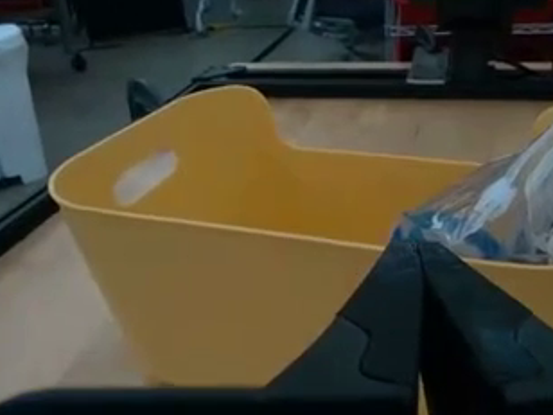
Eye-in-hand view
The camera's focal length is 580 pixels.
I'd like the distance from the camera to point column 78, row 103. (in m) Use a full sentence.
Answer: Point column 78, row 103 sits 3.397 m from the camera.
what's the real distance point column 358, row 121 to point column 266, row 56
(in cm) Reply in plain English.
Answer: Straight-line distance, point column 358, row 121 to point column 266, row 56: 332.2 cm.
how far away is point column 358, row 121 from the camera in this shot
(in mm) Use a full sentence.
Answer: Point column 358, row 121 appears at a camera distance of 676 mm.
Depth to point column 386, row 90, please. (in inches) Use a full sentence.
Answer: Relative to the camera, point column 386, row 90 sits at a depth of 29.0 in.
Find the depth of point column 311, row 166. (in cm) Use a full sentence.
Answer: Measured from the camera, point column 311, row 166 is 41.8 cm away.
